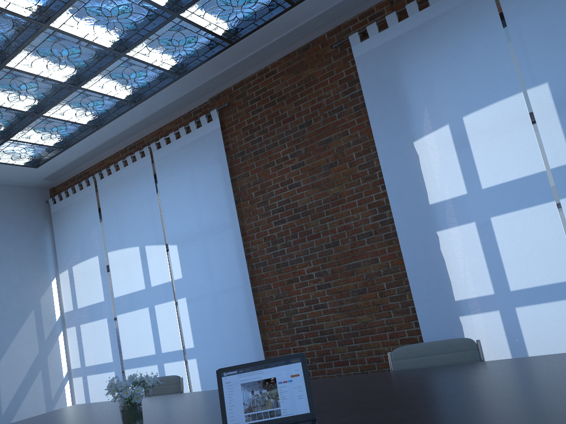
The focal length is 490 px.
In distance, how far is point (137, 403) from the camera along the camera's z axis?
270 centimetres

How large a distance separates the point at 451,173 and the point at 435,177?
14 centimetres

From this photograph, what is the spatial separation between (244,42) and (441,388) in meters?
4.01

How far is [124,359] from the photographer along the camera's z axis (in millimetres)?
6776

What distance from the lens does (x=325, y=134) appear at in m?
5.08

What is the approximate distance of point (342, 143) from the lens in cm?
497

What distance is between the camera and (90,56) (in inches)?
185

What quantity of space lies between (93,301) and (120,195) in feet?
5.42

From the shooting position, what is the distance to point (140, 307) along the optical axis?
6.60 metres

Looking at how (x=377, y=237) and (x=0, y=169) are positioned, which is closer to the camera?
(x=377, y=237)

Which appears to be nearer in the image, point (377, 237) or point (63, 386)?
point (377, 237)

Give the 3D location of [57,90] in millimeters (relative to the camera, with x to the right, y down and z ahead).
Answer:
(-2391, -1492, 5186)

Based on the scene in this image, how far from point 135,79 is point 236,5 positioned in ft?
5.01

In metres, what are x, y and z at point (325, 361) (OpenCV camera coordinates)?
(0.44, 1.34, 5.03)

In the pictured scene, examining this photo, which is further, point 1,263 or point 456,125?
point 1,263

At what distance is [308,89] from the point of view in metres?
5.21

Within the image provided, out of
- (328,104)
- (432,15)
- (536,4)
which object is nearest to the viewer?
(536,4)

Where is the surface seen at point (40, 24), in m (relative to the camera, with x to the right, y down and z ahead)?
(-2.04, -1.74, 4.10)

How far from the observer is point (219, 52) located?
5.07 metres

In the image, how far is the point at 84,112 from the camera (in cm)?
579

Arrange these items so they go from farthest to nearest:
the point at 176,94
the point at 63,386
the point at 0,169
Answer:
the point at 63,386
the point at 0,169
the point at 176,94

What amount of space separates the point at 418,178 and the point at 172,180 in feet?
10.6

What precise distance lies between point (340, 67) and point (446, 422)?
4.09 metres
